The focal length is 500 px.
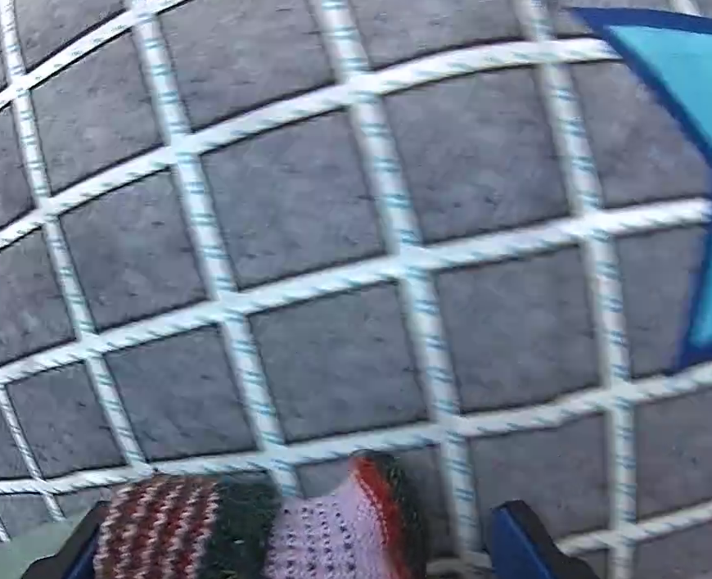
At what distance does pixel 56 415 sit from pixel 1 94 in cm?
7.9

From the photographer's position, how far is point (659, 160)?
7.3cm

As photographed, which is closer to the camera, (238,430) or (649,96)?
(649,96)

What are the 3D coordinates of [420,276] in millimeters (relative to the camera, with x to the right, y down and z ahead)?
(11, -2, 83)

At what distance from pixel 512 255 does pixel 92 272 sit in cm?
8.0

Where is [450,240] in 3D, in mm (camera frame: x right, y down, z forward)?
(15, -8, 81)

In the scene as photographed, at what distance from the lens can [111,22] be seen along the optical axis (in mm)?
83

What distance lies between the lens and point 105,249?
92 millimetres

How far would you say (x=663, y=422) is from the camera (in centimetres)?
7.9

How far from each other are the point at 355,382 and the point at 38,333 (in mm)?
73

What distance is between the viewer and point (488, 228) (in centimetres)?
8.0

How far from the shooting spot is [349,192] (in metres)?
0.083

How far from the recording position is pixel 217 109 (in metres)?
0.084

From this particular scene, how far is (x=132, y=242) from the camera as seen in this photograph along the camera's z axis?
0.297 feet

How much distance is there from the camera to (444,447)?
87mm

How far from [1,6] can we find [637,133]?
0.139 m

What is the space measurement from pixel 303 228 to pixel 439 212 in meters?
0.023

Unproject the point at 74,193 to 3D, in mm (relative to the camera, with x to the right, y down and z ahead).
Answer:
(-56, -22, 91)

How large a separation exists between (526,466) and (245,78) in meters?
0.086
